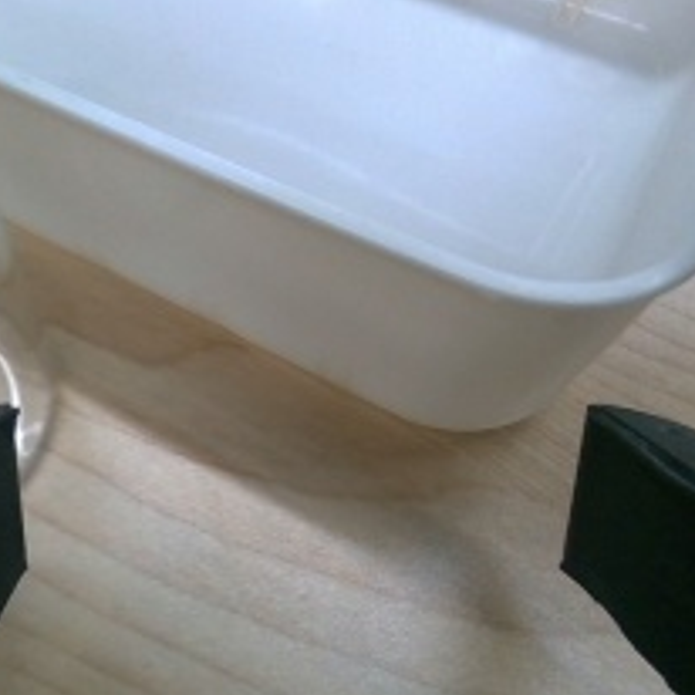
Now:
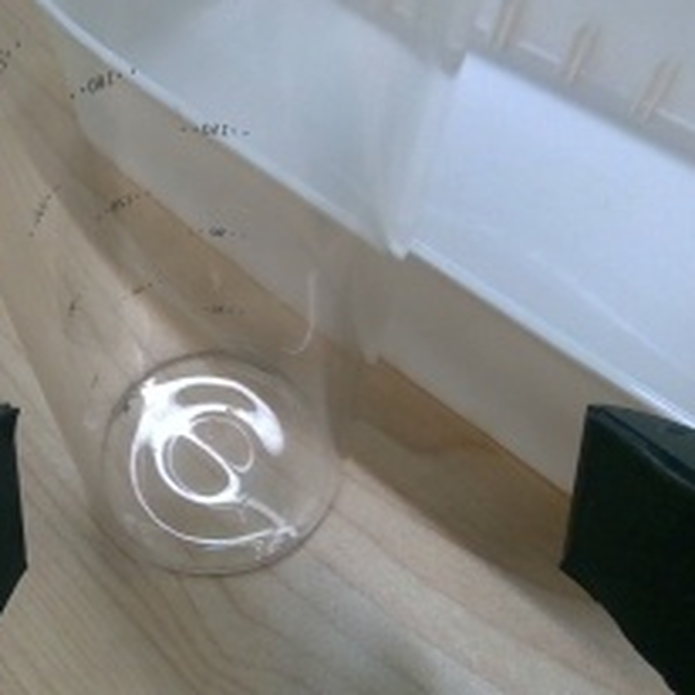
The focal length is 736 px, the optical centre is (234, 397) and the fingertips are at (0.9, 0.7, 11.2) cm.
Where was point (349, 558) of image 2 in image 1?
[72, 504]
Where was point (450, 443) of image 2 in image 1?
[189, 349]
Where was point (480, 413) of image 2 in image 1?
[225, 309]
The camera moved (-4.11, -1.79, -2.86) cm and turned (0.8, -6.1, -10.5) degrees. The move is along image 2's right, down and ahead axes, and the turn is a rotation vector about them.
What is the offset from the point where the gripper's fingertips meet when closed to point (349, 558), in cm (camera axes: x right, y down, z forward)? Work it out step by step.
Same point in image 1: (72, 504)
Lens distortion: small
Corrected for the turn = (72, 504) rotated by (-0.8, 6.1, 10.5) degrees = (135, 489)
Disparity in x = 135 - 349 = -214 px
Pixels from centre = 135 - 234 = -99 px
Depth = (focal length * move right - pixels from centre * move ahead) / disparity = (736 * (-4.11) - (-99) * (-2.86)) / (-214) = (-3024.96 - 283.14) / (-214) = -3308.1 / (-214) = 15.5 cm
Right of the camera = (x - centre x) * depth / focal length = (349 - 234) * 15.5 / 736 = 2.4 cm
Down from the camera = (y - centre y) * depth / focal length = (558 - 397) * 15.5 / 736 = 3.4 cm
From the fingertips = (right, down, depth) - fingertips = (2.4, 3.4, 15.5) - (0.9, 0.7, 11.2) = (1.5, 2.7, 4.3) cm
If I closed now, would that point be between the fingertips? no
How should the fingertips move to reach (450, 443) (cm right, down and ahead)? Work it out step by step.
Same point in image 1: (189, 349)
Lens distortion: small
Corrected for the turn = (189, 349) rotated by (-0.8, 6.1, 10.5) degrees = (276, 359)
Disparity in x = 276 - 450 = -174 px
Pixels from centre = 276 - 234 = 42 px
Depth = (focal length * move right - pixels from centre * move ahead) / disparity = (736 * (-4.11) - 42 * (-2.86)) / (-174) = (-3024.96 - (-120.12)) / (-174) = -2904.84 / (-174) = 16.7 cm
Right of the camera = (x - centre x) * depth / focal length = (450 - 234) * 16.7 / 736 = 4.9 cm
Down from the camera = (y - centre y) * depth / focal length = (443 - 397) * 16.7 / 736 = 1.0 cm
From the fingertips = (right, down, depth) - fingertips = (4.9, 1.0, 16.7) - (0.9, 0.7, 11.2) = (4.0, 0.3, 5.5) cm
If I closed now, would that point be between the fingertips? no
